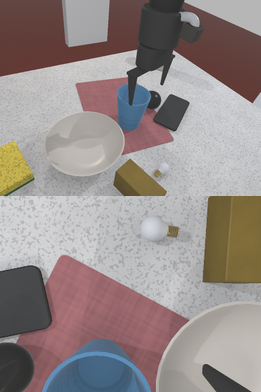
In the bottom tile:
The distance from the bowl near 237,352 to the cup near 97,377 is 163 mm.
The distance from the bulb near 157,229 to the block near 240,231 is 76 mm.
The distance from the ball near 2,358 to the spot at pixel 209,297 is 227 mm.
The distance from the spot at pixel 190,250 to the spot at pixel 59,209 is 152 mm.
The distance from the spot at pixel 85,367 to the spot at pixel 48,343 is 50 mm.
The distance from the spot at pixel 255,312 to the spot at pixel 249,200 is 109 mm.
